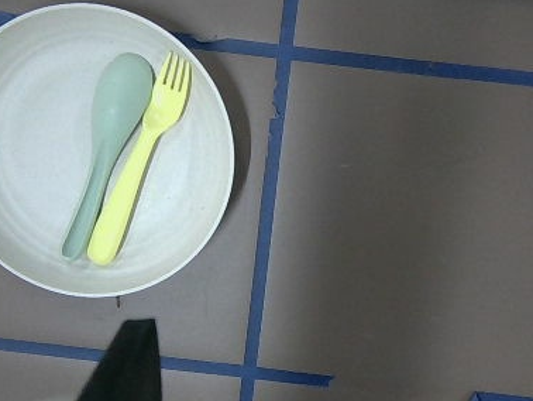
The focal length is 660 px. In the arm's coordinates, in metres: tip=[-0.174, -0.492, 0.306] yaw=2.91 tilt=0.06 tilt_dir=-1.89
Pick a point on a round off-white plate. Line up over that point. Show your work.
Round off-white plate: pixel (16, 140)
Spot straight below the gripper: (332, 163)
Offset right in the image ~ -0.221 m
Offset up in the image ~ 0.020 m
Image right, in the arm's axes = (cos(yaw), sin(yaw)) = (cos(2.91), sin(2.91)) = (-0.973, 0.230)
Image up, in the arm's axes = (-sin(yaw), cos(yaw)) = (-0.230, -0.973)
Move = offset right * image right + offset up * image up = -0.221 * (-0.973, 0.230) + 0.020 * (-0.230, -0.973) = (0.210, -0.070) m
Goal = tip + move = (-0.174, -0.492) + (0.210, -0.070) = (0.036, -0.562) m
Distance to move = sqrt(0.210**2 + (-0.070)**2) = 0.221 m
Lined up already (within 0.02 m)? 0.221 >= 0.02, so no
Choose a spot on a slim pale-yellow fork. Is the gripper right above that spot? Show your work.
Slim pale-yellow fork: pixel (172, 85)
Spot straight below the gripper: (332, 163)
Offset right in the image ~ -0.108 m
Offset up in the image ~ 0.056 m
Image right, in the arm's axes = (cos(yaw), sin(yaw)) = (cos(2.91), sin(2.91)) = (-0.973, 0.230)
Image up, in the arm's axes = (-sin(yaw), cos(yaw)) = (-0.230, -0.973)
Move = offset right * image right + offset up * image up = -0.108 * (-0.973, 0.230) + 0.056 * (-0.230, -0.973) = (0.092, -0.079) m
Goal = tip + move = (-0.174, -0.492) + (0.092, -0.079) = (-0.082, -0.571) m
Distance to move = sqrt(0.092**2 + (-0.079)**2) = 0.121 m
Lined up (within 0.02 m)? 0.121 >= 0.02, so no
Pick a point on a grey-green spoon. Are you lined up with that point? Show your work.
Grey-green spoon: pixel (121, 98)
Spot straight below the gripper: (332, 163)
Offset right in the image ~ -0.142 m
Offset up in the image ~ 0.048 m
Image right, in the arm's axes = (cos(yaw), sin(yaw)) = (cos(2.91), sin(2.91)) = (-0.973, 0.230)
Image up, in the arm's axes = (-sin(yaw), cos(yaw)) = (-0.230, -0.973)
Move = offset right * image right + offset up * image up = -0.142 * (-0.973, 0.230) + 0.048 * (-0.230, -0.973) = (0.127, -0.079) m
Goal = tip + move = (-0.174, -0.492) + (0.127, -0.079) = (-0.047, -0.571) m
Distance to move = sqrt(0.127**2 + (-0.079)**2) = 0.150 m
Lined up (within 0.02 m)? 0.150 >= 0.02, so no
